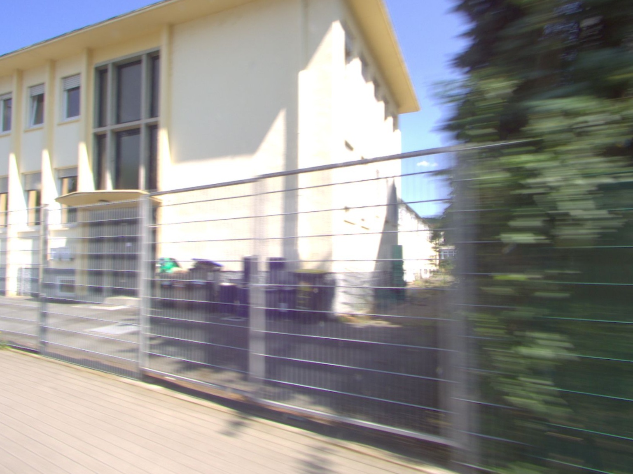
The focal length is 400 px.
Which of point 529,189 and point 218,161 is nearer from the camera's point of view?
point 529,189

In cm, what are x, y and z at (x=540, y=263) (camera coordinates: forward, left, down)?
(255, -135, 16)

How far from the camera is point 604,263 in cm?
242

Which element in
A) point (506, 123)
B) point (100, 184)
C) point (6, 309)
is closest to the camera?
point (506, 123)

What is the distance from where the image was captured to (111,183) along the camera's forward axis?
36.4 feet

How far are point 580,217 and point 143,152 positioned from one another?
413 inches

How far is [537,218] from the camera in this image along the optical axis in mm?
2573

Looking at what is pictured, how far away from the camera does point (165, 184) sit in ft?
33.3

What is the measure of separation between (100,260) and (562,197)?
461 inches

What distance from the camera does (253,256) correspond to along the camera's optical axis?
28.8ft

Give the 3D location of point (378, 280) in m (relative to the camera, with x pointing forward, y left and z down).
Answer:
(12.21, -1.81, 1.24)

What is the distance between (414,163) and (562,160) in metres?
0.88

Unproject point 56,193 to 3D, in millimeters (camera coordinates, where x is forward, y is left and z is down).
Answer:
(11934, 8018, -1304)

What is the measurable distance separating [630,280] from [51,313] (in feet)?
20.6

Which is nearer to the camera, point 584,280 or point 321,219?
point 584,280

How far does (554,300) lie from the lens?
248cm

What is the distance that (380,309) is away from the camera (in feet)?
33.7

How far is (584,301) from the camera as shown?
2455 mm

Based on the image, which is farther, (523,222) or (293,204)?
(293,204)

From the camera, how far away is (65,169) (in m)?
11.9

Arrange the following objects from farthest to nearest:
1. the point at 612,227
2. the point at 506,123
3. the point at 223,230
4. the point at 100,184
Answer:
the point at 100,184, the point at 223,230, the point at 506,123, the point at 612,227

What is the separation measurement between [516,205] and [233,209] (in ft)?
25.0

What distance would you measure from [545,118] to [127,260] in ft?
34.5
